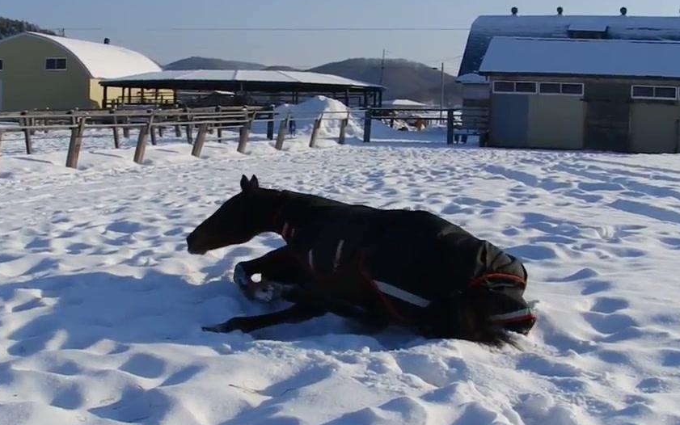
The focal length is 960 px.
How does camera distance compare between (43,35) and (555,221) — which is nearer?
(555,221)

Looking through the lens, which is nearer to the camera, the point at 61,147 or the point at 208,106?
the point at 61,147

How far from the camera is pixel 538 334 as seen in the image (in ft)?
16.8

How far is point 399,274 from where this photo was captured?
4.95 metres

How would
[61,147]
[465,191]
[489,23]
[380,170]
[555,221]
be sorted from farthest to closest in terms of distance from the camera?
[489,23], [61,147], [380,170], [465,191], [555,221]

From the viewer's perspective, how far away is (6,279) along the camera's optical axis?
252 inches

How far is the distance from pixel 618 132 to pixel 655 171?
12.1 meters

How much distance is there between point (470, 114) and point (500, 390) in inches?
1207

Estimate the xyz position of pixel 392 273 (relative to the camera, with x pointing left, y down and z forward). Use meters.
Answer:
(-0.27, 0.31, 4.97)

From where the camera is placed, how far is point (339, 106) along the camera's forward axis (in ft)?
129

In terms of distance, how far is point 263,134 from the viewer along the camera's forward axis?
3253cm

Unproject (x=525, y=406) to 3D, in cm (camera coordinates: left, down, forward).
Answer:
(-74, 78, 392)

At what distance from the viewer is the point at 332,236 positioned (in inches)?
212

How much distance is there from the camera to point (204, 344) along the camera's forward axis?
4.85 meters

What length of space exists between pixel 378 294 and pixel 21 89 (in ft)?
168

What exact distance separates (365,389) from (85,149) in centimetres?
1846

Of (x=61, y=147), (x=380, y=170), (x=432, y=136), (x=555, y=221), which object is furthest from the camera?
(x=432, y=136)

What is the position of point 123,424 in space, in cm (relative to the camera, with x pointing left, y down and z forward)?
(84, 82, 371)

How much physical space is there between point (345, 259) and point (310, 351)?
2.27 ft

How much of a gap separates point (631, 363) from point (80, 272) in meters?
3.70

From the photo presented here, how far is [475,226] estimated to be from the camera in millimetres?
8560

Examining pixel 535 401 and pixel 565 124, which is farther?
pixel 565 124

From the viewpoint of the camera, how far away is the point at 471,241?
4.96m
